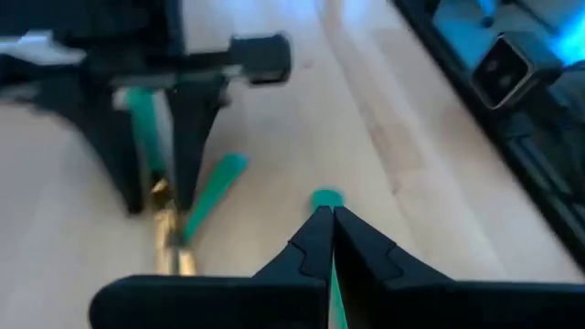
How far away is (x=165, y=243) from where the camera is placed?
176mm

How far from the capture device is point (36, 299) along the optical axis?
0.530 feet

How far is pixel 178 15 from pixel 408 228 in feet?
0.652

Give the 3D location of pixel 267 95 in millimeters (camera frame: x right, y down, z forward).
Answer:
(-24, -62, 253)

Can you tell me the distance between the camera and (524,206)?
202 mm

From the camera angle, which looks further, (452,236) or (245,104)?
(245,104)

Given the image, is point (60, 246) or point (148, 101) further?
point (148, 101)

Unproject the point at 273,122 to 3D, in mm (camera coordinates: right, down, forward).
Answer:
(-17, -36, 236)

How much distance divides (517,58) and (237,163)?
0.684 ft

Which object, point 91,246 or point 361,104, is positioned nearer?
point 91,246

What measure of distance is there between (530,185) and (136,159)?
0.278 metres

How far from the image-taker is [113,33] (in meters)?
0.132

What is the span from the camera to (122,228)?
0.184 metres

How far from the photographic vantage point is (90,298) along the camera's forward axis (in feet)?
0.533

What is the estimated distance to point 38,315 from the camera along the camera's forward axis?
0.516 feet

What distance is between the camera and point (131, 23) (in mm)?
133

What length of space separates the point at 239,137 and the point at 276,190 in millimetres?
54

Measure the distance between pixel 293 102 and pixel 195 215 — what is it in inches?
4.76

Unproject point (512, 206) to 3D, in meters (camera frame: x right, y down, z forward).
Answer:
(0.149, 0.027, 0.202)

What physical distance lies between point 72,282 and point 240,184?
11.1cm

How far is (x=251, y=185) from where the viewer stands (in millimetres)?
204
